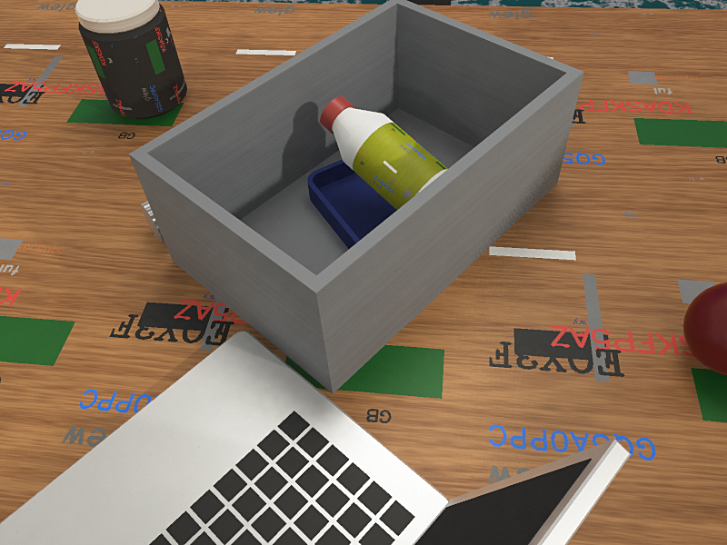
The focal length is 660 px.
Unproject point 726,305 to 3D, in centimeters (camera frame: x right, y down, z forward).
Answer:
(24.5, 2.2, 44.2)

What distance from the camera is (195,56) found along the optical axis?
2.594 ft

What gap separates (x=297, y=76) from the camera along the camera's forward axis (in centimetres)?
56.2

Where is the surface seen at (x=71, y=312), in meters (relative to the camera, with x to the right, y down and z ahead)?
(-0.243, 0.033, 0.545)

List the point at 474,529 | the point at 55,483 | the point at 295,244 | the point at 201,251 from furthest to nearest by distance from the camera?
the point at 295,244, the point at 201,251, the point at 55,483, the point at 474,529

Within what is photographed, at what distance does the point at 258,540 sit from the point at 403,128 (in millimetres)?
429

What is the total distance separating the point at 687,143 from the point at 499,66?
0.724 feet

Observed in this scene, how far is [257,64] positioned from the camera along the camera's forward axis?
77.3cm

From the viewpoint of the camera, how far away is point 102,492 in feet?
1.413

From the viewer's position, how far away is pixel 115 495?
42.9 cm

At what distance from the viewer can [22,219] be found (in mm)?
621

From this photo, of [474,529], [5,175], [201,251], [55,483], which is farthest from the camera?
[5,175]

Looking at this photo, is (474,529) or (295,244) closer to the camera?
(474,529)

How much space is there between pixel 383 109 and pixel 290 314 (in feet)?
1.031

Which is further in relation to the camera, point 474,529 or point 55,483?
point 55,483

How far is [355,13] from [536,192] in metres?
0.398

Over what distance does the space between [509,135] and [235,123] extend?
22.0cm

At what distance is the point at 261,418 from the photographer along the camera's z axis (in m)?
0.460

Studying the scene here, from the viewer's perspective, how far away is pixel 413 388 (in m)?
0.484

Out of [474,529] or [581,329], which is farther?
[581,329]

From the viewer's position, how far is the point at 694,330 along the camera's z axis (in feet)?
1.500

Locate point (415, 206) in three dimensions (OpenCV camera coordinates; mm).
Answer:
(35, -44, 436)

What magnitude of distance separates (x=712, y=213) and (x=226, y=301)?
0.430 m
